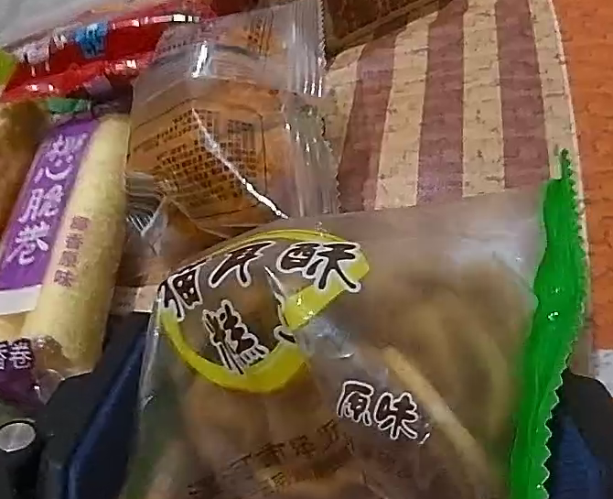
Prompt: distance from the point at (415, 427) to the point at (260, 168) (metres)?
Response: About 0.072 m, straight-line.

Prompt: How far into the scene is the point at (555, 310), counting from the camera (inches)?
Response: The camera is 3.5 in from the point at (555, 310).

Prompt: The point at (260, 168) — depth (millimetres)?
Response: It's about 132 mm away.

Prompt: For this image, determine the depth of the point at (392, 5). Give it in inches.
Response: Maybe 7.9 in.

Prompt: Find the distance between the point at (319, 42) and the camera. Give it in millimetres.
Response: Roughly 149 mm from the viewpoint.

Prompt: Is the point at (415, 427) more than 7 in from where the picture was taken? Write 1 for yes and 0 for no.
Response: 0

